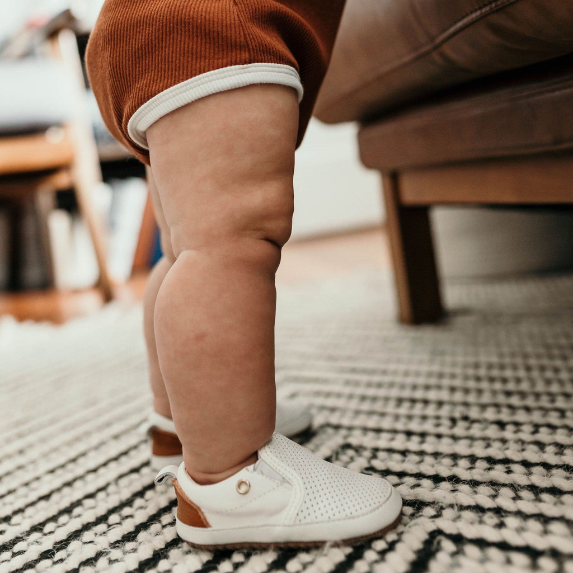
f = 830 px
For the white sneaker near 282,502, the width is 6.1 cm.
The longest measurement of the perforated shoe upper near 323,483 is around 7.4 cm.
The true length of the white sneaker near 282,502, not its pixel size, is 12.4 cm.
The true length of the tan rubber sole near 302,543, not its pixel size, is 11.7 cm.
The white cuff trim on shorts near 208,89 measures 1.2 cm across.
To fit around the wooden chair leg near 84,156, the fingers should spread 3.7 cm.
